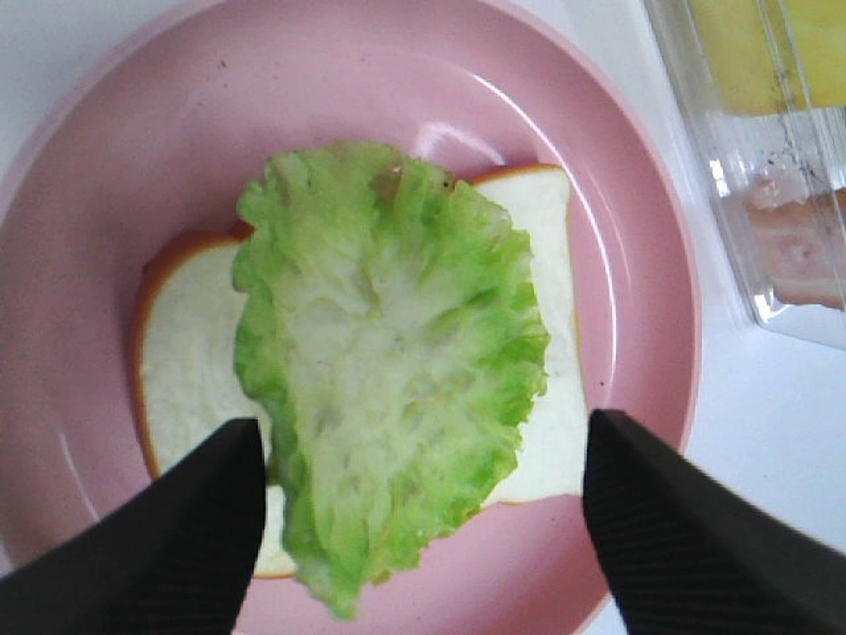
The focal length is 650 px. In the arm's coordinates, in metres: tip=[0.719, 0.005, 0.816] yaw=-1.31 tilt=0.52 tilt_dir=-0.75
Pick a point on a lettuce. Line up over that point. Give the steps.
Lettuce: pixel (391, 338)
Spot straight below the gripper: (303, 375)
Error right in the picture ≈ 0.016 m
Error up in the picture ≈ 0.013 m
Picture right, in the arm's axes = (cos(yaw), sin(yaw)) = (cos(-1.31), sin(-1.31)) = (0.258, -0.966)
Picture up, in the arm's axes = (-sin(yaw), cos(yaw)) = (0.966, 0.258)
Move = error right × picture right + error up × picture up = 0.016 × (0.258, -0.966) + 0.013 × (0.966, 0.258) = (0.017, -0.012) m
New position = tip + move = (0.719, 0.005) + (0.017, -0.012) = (0.736, -0.007) m
Distance to move = √(0.017² + (-0.012)²) = 0.021 m
Lined up before moving (within 0.02 m)? 0.021 ≥ 0.02, so no
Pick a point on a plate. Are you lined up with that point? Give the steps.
Plate: pixel (146, 155)
Spot straight below the gripper: (303, 375)
Error right in the picture ≈ -0.040 m
Error up in the picture ≈ 0.059 m
Picture right, in the arm's axes = (cos(yaw), sin(yaw)) = (cos(-1.31), sin(-1.31)) = (0.258, -0.966)
Picture up, in the arm's axes = (-sin(yaw), cos(yaw)) = (0.966, 0.258)
Move = error right × picture right + error up × picture up = -0.040 × (0.258, -0.966) + 0.059 × (0.966, 0.258) = (0.047, 0.054) m
New position = tip + move = (0.719, 0.005) + (0.047, 0.054) = (0.766, 0.059) m
Distance to move = √(0.047² + 0.054²) = 0.072 m
Lined up (within 0.02 m)? 0.072 ≥ 0.02, so no
